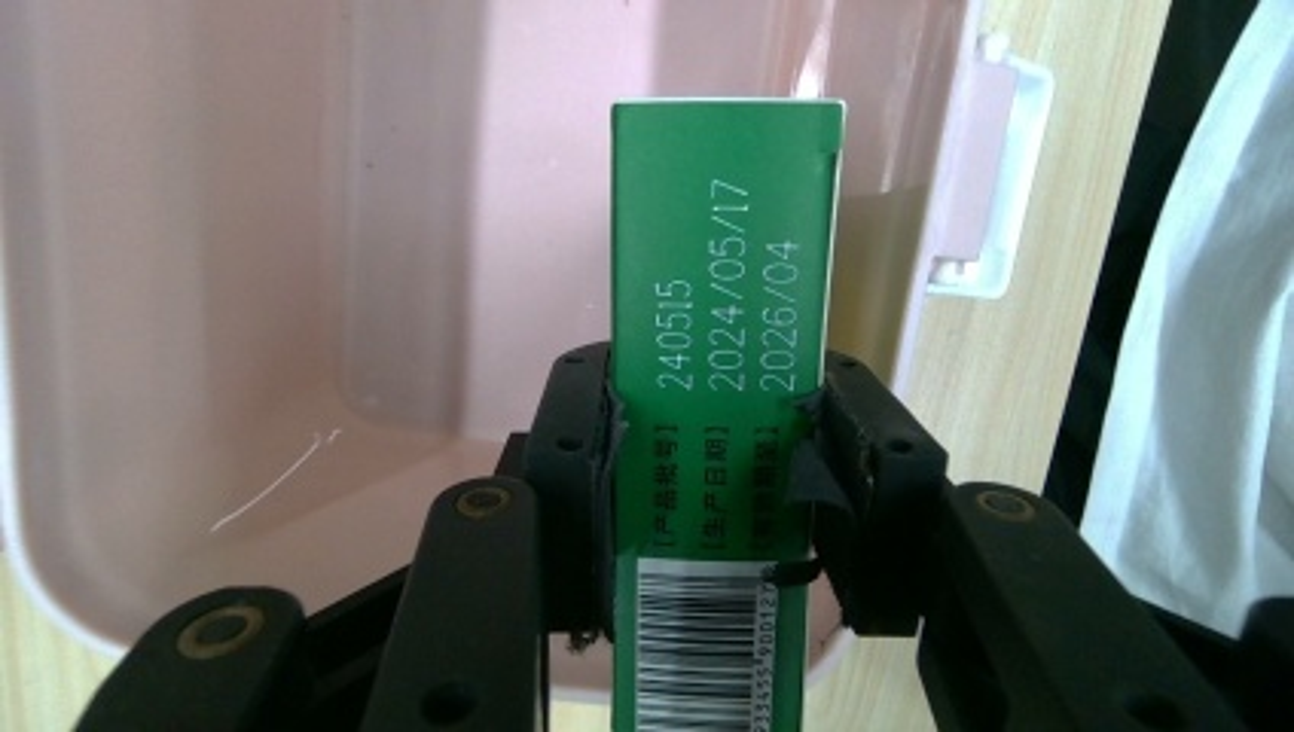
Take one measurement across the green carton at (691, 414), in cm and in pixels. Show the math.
Actual span ~ 2.8 cm
Edges: (609, 411), (814, 419)
Apparent span = sqrt((814 - 609)**2 + (419 - 411)**2) = 205 px
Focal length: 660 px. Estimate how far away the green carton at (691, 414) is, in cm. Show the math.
Distance from the camera = focal length * actual span / apparent span = 660 * 2.8 / 205 = 9.0 cm
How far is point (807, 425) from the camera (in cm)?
9.1
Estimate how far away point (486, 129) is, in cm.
22.5
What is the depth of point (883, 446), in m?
0.08
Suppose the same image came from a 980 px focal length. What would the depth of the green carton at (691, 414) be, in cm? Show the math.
Distance from the camera = focal length * actual span / apparent span = 980 * 2.8 / 205 = 13.4 cm
